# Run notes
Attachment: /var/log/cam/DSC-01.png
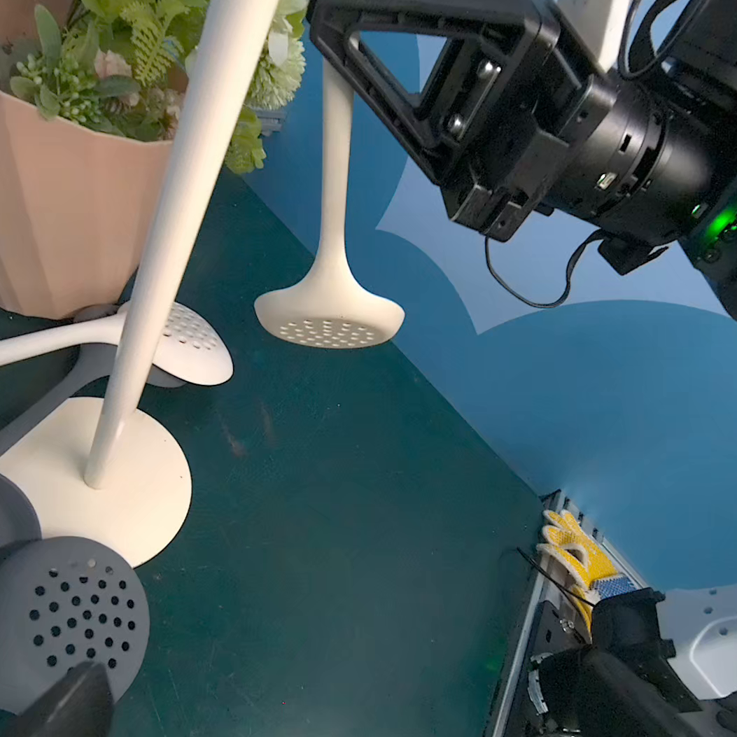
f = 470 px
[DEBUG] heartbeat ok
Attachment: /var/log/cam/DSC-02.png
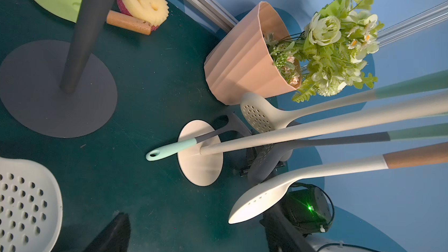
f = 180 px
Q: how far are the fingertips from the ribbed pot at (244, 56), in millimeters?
328 millimeters
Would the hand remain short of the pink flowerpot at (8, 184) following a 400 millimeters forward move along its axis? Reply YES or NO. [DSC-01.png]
NO
